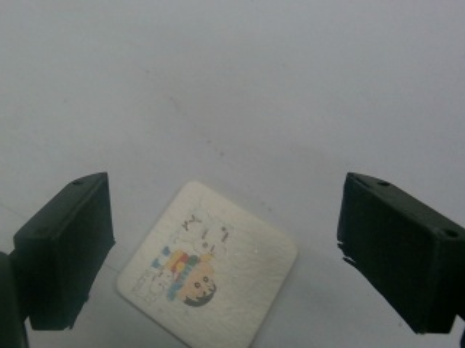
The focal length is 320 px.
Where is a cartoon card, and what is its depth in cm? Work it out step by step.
Location: (202, 276)
Edges: (150, 235), (268, 310)
Size in pixels = sqrt((268 - 150)^2 + (310 - 235)^2) = 140 px
Actual size: about 5.7 cm
Distance = focal length * actual size / size in pixels = 320 * 5.7 / 140 = 13.0 cm
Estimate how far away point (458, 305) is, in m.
0.07
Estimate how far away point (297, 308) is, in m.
0.13
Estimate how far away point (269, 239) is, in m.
0.13
